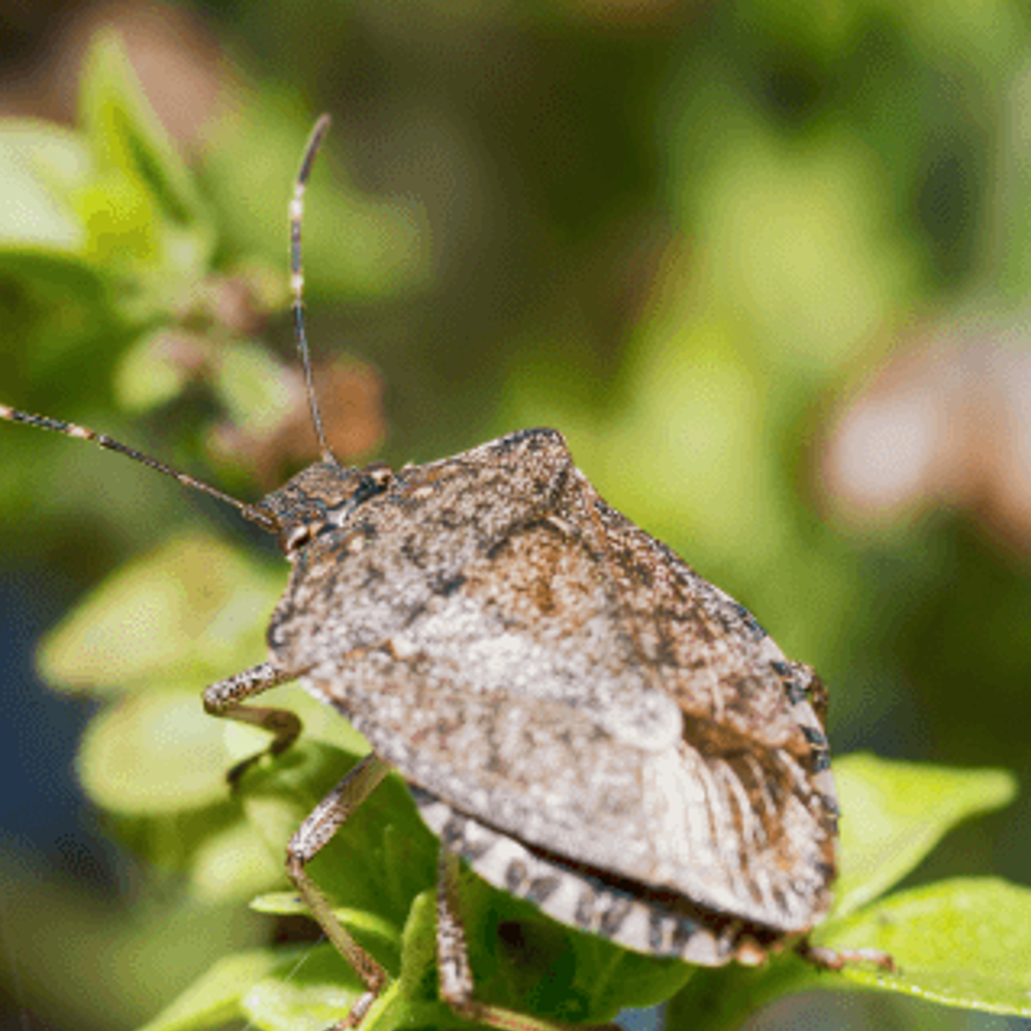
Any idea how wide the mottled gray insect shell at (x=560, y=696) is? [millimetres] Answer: Best guess: 8 millimetres.
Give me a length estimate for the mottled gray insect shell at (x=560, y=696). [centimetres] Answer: Approximately 1.4 centimetres.
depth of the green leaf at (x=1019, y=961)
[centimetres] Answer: It's roughly 3.9 centimetres from the lens.
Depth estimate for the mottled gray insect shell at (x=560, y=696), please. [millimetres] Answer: 40 millimetres from the camera.
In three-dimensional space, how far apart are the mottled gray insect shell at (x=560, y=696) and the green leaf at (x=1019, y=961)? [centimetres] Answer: Around 1.1 centimetres, point to point.
